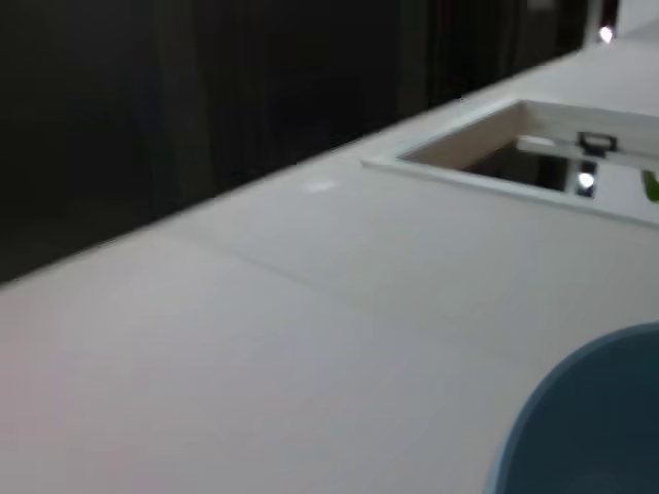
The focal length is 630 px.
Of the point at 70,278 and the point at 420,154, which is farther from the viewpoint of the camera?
the point at 420,154

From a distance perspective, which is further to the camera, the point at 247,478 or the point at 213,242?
the point at 213,242

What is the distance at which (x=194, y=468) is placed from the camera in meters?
0.68

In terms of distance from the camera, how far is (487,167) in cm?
214.0

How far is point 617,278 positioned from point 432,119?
1138 millimetres

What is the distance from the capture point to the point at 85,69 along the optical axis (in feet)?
7.53

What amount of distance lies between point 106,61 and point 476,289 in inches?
74.16

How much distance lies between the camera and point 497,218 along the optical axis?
4.121 feet

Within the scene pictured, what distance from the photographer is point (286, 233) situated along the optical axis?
1246mm

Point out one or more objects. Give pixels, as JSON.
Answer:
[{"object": "blue bowl", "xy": [592, 417]}]

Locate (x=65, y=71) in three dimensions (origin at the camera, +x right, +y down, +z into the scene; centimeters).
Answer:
(-90.6, -62.9, 223.3)

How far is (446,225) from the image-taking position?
1237 mm

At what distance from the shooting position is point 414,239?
1.18 meters

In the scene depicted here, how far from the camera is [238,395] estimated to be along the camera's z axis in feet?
2.56

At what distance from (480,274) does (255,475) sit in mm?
542

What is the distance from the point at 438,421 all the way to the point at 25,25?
6.717ft

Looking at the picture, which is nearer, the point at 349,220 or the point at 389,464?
the point at 389,464

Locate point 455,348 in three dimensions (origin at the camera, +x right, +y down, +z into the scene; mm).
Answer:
(178, 133, 843)
